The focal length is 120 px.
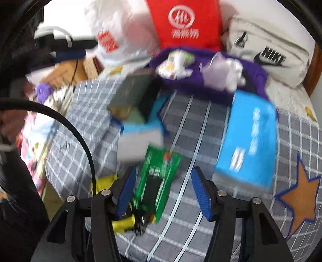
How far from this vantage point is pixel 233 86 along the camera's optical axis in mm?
230

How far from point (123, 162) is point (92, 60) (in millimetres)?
825

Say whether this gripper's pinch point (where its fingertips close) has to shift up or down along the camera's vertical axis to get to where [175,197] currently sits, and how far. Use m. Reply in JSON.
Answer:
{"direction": "down", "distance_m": 0.059}

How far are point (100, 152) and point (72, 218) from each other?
8.85 inches

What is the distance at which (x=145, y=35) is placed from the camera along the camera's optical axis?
35.2 cm

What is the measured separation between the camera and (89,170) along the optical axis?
22.8cm

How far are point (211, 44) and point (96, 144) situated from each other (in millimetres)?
449

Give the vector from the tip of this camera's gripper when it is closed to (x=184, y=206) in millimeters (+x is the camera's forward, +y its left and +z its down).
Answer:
(42, -31, 71)

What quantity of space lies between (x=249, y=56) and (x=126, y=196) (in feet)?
1.48

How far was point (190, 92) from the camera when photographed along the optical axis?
10.45 inches

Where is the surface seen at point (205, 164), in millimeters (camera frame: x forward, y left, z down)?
(199, -70, 45)

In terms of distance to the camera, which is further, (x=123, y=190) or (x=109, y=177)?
(x=109, y=177)

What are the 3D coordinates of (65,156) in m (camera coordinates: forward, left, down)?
(0.273, 0.282, 0.056)

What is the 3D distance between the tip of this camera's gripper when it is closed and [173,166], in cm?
5.8

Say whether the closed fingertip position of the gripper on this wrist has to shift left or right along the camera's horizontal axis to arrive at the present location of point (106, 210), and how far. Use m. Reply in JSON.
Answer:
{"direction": "left", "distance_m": 0.036}

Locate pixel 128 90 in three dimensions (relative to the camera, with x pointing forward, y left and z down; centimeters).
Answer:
(23.7, 7.2, -9.7)

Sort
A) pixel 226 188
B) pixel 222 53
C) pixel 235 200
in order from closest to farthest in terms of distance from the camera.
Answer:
pixel 235 200, pixel 226 188, pixel 222 53

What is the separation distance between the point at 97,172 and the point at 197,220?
214 millimetres

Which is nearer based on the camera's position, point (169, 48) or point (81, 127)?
point (81, 127)

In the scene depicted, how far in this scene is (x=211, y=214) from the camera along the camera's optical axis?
60 mm

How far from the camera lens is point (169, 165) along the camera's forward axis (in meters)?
0.18

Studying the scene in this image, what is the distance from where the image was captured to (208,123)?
23.3 centimetres

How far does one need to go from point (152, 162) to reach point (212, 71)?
10.44 inches

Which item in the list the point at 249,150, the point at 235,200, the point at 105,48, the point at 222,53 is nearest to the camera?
the point at 235,200

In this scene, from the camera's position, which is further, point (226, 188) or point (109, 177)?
point (109, 177)

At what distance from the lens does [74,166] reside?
25.2 centimetres

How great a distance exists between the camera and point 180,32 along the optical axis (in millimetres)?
307
